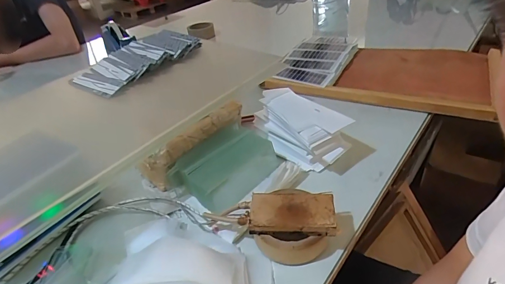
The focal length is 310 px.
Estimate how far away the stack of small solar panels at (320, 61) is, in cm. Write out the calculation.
Opposite edges: (273, 77), (356, 40)
Actual size ≈ 22.2 cm
Apparent size = √((356 − 273)² + (77 − 40)²) = 91 px
Depth = focal length × actual size / apparent size = 310 × 22.2 / 91 = 75.6 cm
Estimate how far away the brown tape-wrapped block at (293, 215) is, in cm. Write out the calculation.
Opposite edges: (249, 212), (335, 213)
Actual size ≈ 10.3 cm
Apparent size = √((335 − 249)² + (213 − 212)²) = 86 px
Depth = focal length × actual size / apparent size = 310 × 10.3 / 86 = 37.1 cm
